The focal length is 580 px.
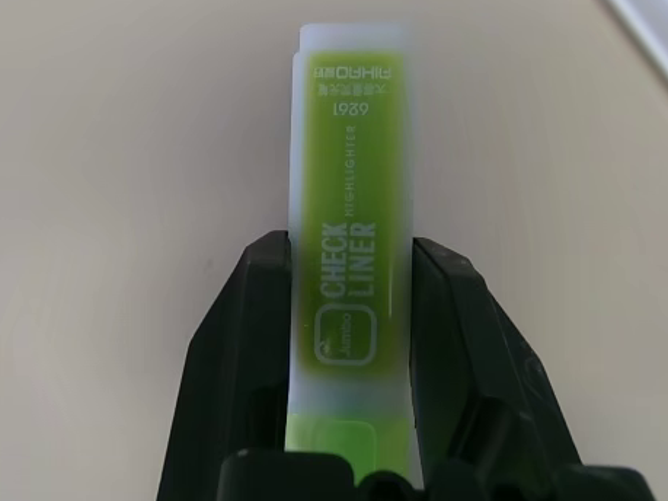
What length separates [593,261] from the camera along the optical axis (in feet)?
0.437

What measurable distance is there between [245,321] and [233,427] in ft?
0.060

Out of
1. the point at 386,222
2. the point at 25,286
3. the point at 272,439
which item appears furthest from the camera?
the point at 25,286

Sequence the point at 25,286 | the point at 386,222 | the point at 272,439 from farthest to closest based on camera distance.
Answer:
the point at 25,286, the point at 386,222, the point at 272,439

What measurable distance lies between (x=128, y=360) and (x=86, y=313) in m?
0.016

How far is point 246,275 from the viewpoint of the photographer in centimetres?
9.5

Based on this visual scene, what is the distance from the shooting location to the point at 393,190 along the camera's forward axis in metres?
0.113

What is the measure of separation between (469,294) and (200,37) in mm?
93

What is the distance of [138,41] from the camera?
0.142 meters

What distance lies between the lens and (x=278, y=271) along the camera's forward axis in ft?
0.316

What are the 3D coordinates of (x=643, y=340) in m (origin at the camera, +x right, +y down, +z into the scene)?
(0.070, 0.020, 0.132)

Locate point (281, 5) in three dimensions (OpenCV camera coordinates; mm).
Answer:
(-13, -61, 139)

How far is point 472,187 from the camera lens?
5.32 inches

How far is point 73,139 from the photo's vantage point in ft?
0.466

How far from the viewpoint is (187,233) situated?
139 mm

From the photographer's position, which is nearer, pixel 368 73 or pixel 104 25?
pixel 368 73

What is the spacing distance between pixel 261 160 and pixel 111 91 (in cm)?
4.3

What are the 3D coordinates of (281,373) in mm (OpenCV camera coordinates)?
(-7, 17, 79)

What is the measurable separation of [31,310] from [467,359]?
0.362ft

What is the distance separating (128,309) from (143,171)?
0.113 feet

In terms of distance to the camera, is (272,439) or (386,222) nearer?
(272,439)

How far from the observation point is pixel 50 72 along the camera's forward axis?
14.3 centimetres

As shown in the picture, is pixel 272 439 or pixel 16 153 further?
pixel 16 153
